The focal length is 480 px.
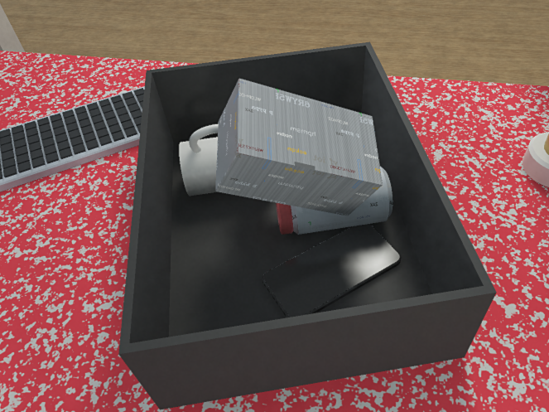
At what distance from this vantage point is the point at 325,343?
0.40m

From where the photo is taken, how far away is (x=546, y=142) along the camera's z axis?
59.7 centimetres

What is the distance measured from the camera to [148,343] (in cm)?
37.2

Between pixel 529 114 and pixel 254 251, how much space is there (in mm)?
467

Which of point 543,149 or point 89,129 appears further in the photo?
point 89,129

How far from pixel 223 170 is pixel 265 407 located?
0.745ft

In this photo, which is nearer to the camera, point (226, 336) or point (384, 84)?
point (226, 336)

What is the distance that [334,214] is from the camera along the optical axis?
1.749 feet

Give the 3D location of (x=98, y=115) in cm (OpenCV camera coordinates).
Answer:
(-27.2, -13.9, 75.6)

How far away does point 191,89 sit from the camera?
2.163 feet

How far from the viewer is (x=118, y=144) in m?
0.71

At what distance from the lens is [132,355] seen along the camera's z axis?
0.37 meters

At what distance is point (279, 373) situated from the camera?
0.43m

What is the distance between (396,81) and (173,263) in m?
0.47

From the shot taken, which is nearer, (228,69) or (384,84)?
(384,84)

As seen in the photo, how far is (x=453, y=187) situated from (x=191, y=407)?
1.353 feet

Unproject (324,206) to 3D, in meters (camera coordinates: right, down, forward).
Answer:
(0.053, 0.000, 0.509)
